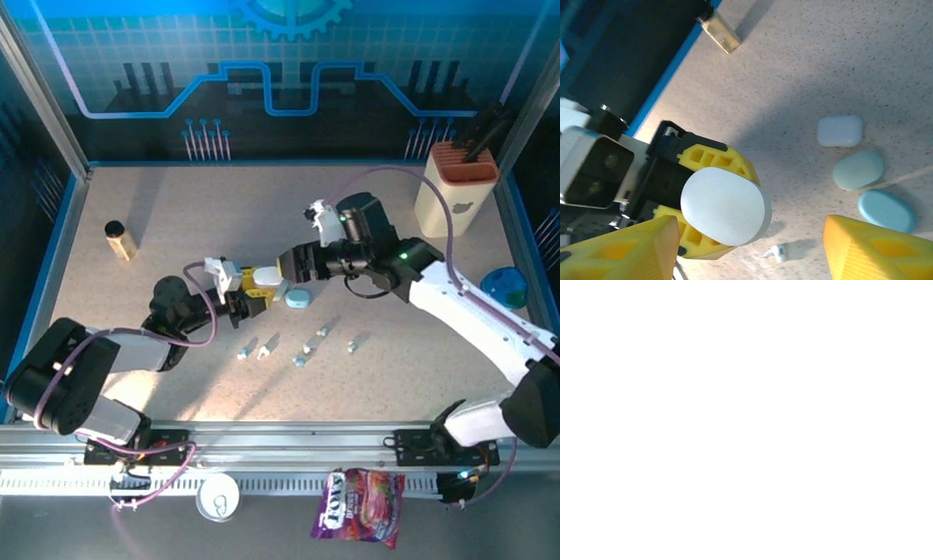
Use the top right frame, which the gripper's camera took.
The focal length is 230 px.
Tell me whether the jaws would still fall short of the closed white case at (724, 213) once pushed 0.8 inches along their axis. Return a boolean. true
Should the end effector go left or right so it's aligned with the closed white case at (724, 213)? left
